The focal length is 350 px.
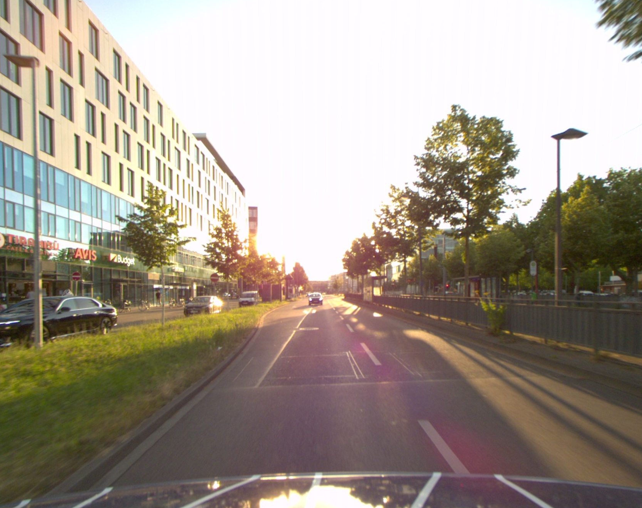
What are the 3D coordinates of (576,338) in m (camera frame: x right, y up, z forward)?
(4.90, -1.63, 6.59)

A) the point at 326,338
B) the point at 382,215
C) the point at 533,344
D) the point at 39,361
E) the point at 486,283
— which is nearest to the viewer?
the point at 39,361

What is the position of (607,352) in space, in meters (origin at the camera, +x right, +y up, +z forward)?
(4.90, -1.70, 5.85)

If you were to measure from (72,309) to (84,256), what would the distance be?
19569 mm

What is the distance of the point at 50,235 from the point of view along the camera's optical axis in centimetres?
2527

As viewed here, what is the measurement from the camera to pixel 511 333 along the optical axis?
29.2 ft

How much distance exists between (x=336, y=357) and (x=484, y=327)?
505 cm

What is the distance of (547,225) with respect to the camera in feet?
145

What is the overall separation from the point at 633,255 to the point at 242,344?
1423 inches

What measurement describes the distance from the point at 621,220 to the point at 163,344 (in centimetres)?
3858

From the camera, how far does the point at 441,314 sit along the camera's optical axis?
14391 mm

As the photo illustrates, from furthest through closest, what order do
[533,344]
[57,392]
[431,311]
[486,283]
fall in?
[486,283]
[431,311]
[533,344]
[57,392]

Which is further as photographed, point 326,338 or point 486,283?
point 486,283

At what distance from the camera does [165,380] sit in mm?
5875

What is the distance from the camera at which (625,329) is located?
557 centimetres

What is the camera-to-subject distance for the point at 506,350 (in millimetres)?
8077

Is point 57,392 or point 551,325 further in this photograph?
point 551,325

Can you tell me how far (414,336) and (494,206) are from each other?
16.4ft

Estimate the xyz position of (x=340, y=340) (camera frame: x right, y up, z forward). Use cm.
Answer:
(63, -287, 1131)

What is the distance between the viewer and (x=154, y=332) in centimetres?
1257

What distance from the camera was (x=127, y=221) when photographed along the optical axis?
12.3m

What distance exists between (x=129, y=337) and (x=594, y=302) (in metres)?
26.2
